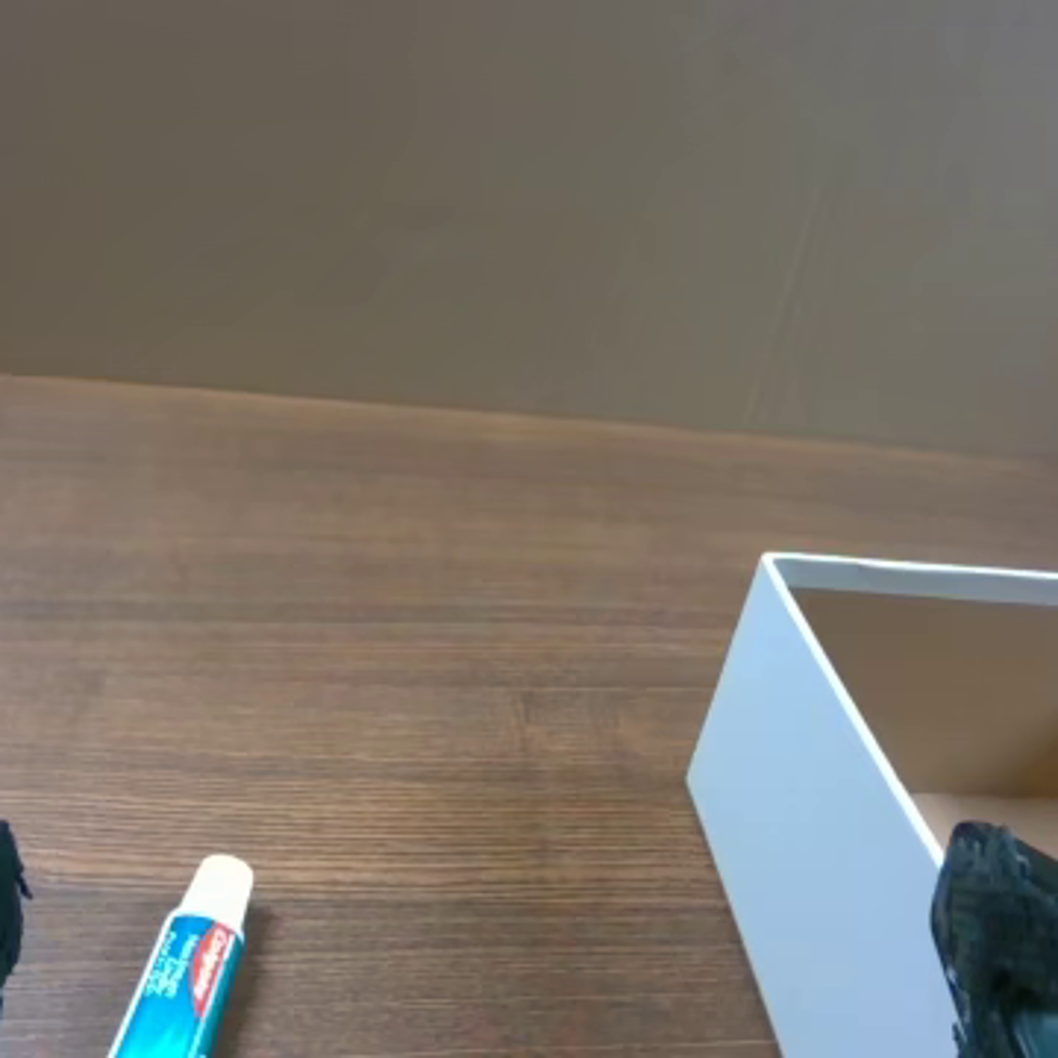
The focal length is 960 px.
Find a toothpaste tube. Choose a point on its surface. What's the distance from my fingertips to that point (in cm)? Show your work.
Where the fingertips would meet: pixel (474, 868), depth ~ 9.5 cm
Toothpaste tube: pixel (166, 1000), depth ~ 23.7 cm
Ahead = object depth - fingertip depth = 23.7 - 9.5 = 14.2 cm
Right of the fingertips ~ -7.8 cm
Down from the fingertips ~ 8.3 cm
Total distance = sqrt(ahead**2 + right**2 + down**2) = sqrt(14.2**2 + (-7.8)**2 + 8.3**2) = 18.2 cm
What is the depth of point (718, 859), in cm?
31.7
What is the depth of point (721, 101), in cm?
54.1
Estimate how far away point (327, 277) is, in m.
0.574
